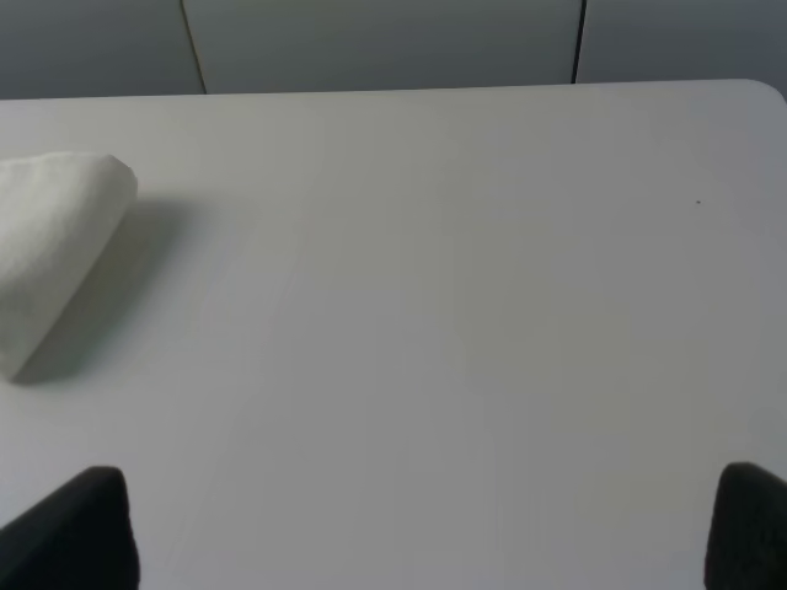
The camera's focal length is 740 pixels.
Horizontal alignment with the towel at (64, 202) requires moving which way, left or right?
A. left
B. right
A
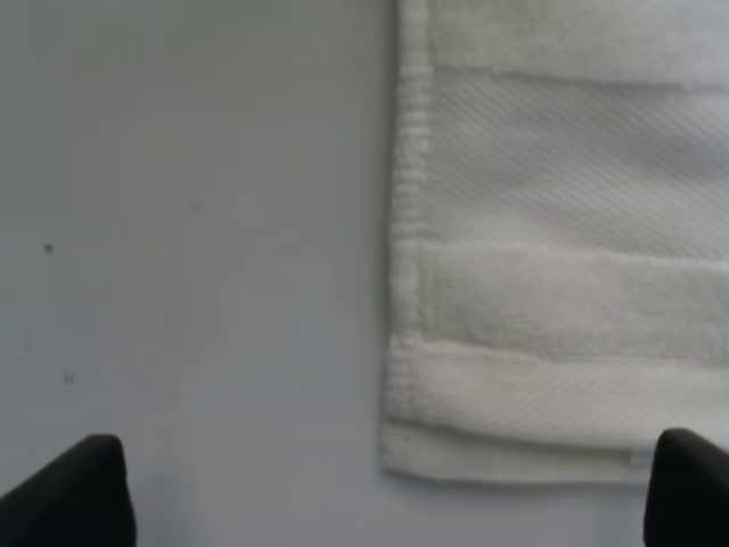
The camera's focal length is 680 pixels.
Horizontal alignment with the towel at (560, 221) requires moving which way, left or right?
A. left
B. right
B
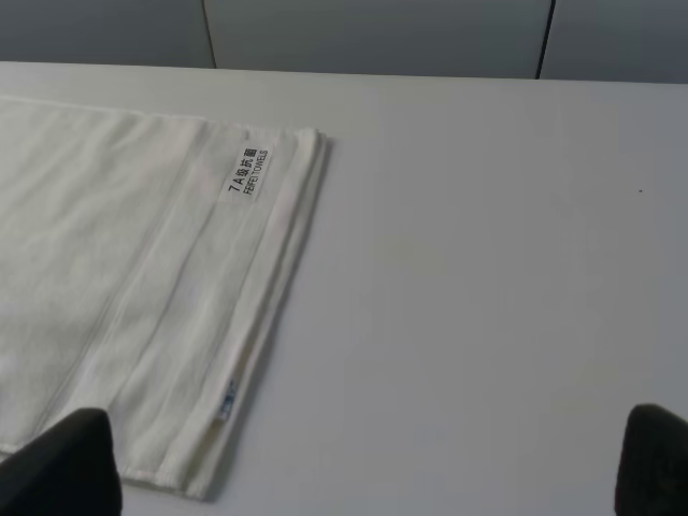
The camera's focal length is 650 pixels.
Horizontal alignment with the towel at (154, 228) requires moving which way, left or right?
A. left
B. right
A
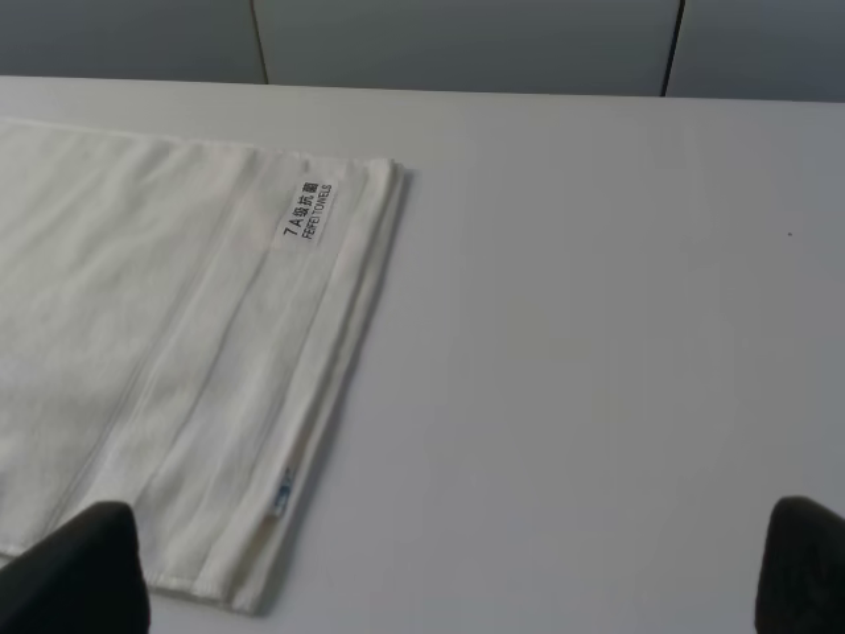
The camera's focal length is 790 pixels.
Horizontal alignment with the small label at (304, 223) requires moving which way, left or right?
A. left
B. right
A
